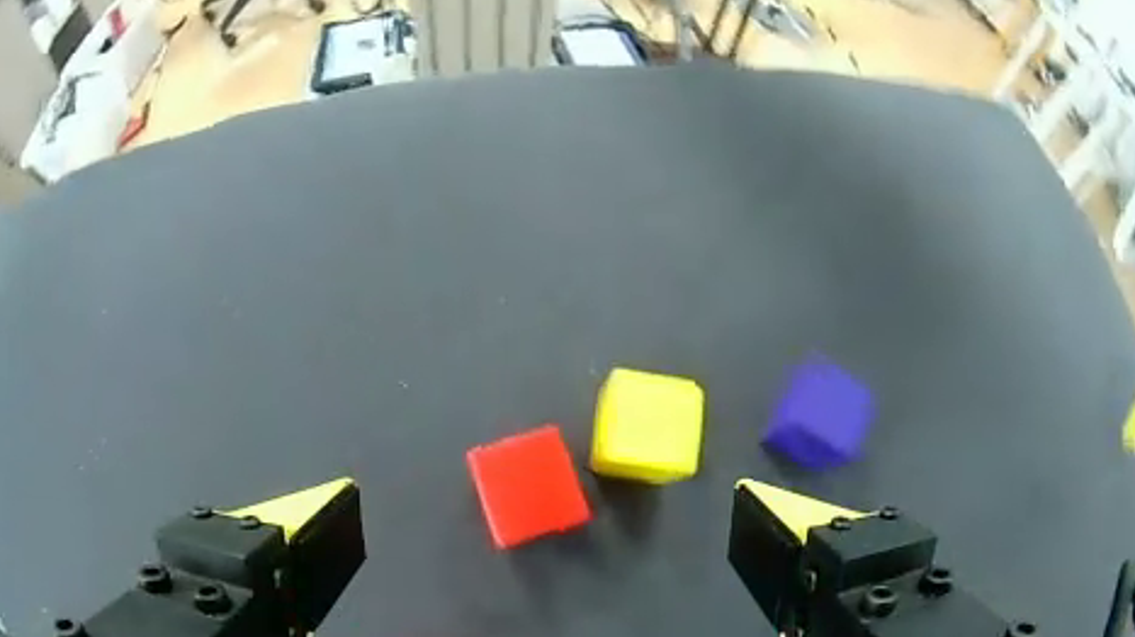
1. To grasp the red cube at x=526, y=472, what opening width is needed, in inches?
1.2 in
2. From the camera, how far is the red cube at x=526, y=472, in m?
0.150 m
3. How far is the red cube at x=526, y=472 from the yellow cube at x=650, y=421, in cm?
4.2 cm
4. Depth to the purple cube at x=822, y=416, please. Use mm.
166 mm
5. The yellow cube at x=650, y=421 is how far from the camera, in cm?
16.0 cm
